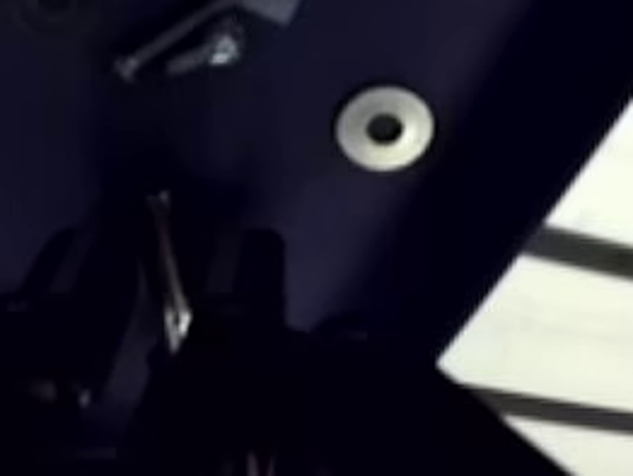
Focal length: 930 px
Work out how far the washer located at (385, 119) is from the camera's viewpoint. Give it in mm. Roughly is fine.
about 170 mm

Planning a pinch grasp on the washer located at (385, 119): how wide is it, in mm? Roughly is fine.
about 18 mm

